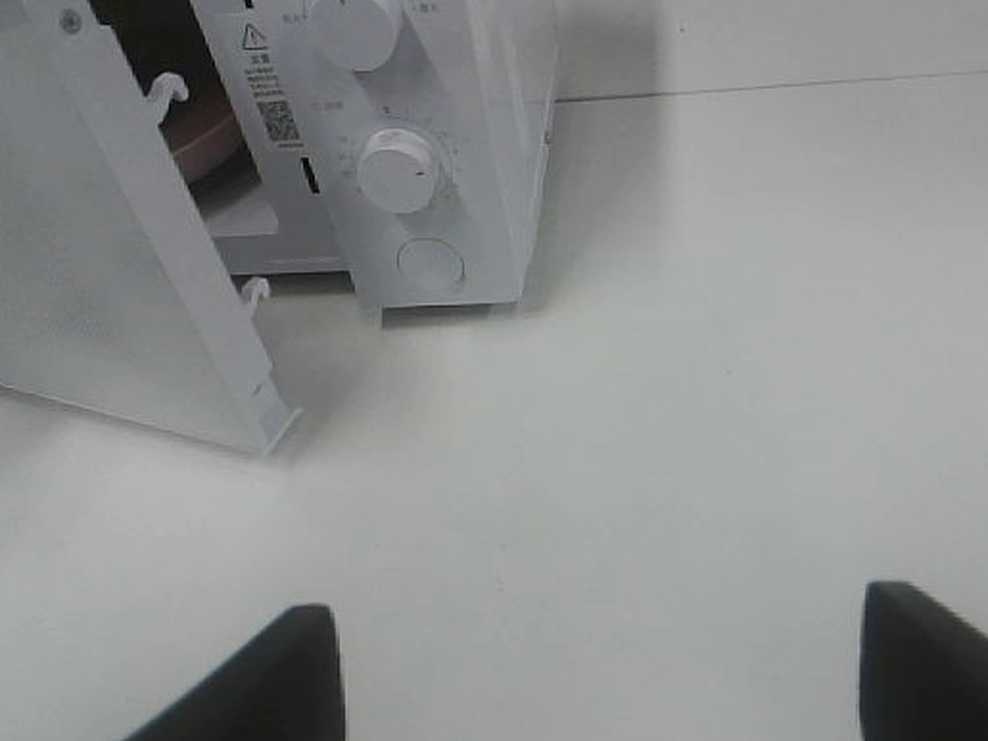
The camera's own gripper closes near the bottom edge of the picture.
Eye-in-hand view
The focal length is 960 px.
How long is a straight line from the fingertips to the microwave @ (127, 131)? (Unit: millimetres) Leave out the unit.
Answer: 315
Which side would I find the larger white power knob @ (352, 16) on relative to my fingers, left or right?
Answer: left
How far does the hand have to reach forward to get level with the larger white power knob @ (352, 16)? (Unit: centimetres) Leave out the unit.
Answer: 34
